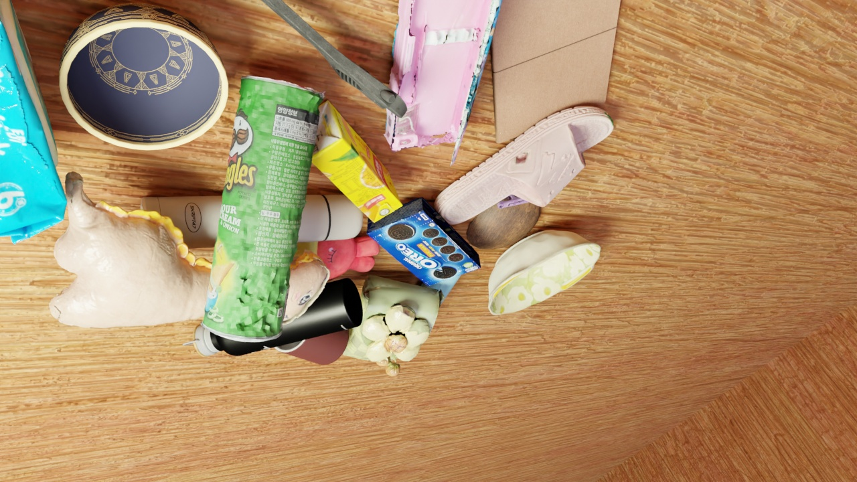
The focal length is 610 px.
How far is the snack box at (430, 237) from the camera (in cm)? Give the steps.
Opposite edges: (390, 213), (456, 279)
Physical size across the view ≈ 11.9 cm
Size in the image = √((456 − 390)² + (279 − 213)²) = 93 px
Depth = focal length × physical size / size in the image = 610 × 11.9 / 93 = 78.1 cm
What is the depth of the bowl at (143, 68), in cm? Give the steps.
Opposite edges: (59, 76), (227, 77)
Physical size across the view ≈ 12.7 cm
Size in the image = √((227 − 59)² + (77 − 76)²) = 168 px
Depth = focal length × physical size / size in the image = 610 × 12.7 / 168 = 46.1 cm
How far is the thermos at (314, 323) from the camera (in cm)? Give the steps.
Opposite edges: (184, 343), (359, 293)
Physical size across the view ≈ 22.7 cm
Size in the image = √((359 − 184)² + (343 − 293)²) = 182 px
Depth = focal length × physical size / size in the image = 610 × 22.7 / 182 = 76.1 cm
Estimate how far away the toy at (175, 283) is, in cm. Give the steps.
Opposite edges: (64, 184), (329, 278)
Physical size across the view ≈ 26.6 cm
Size in the image = √((329 − 64)² + (278 − 184)²) = 281 px
Depth = focal length × physical size / size in the image = 610 × 26.6 / 281 = 57.7 cm
